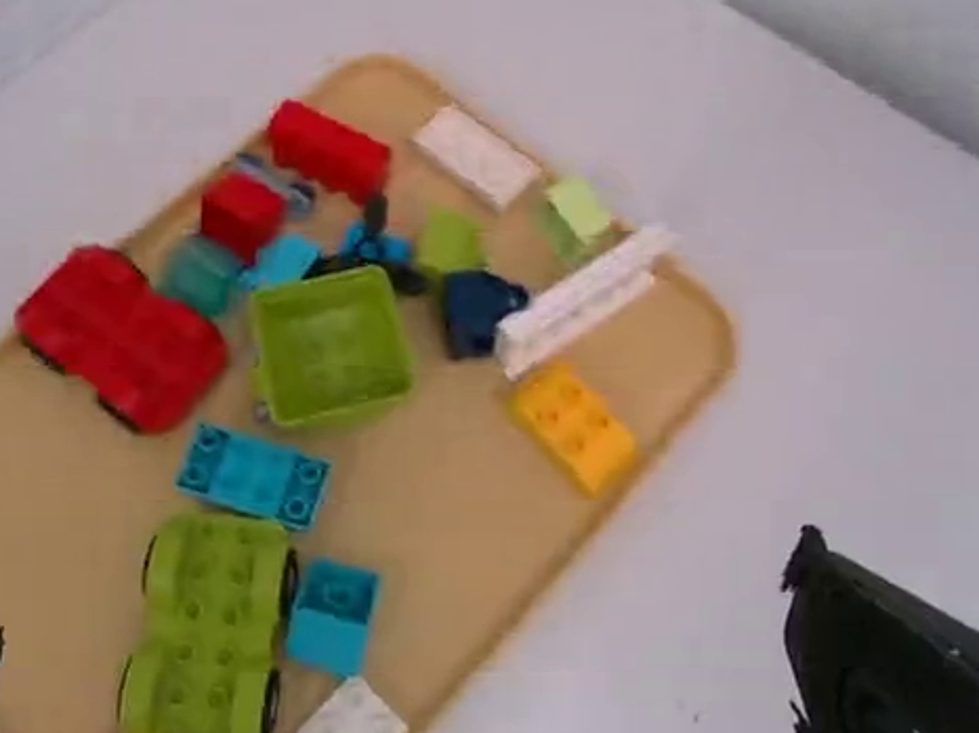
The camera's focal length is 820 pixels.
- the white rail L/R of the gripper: right
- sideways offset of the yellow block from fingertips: right by 0.086 metres
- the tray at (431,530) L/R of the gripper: right
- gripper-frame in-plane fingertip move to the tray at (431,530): right by 0.020 metres, down by 0.183 metres
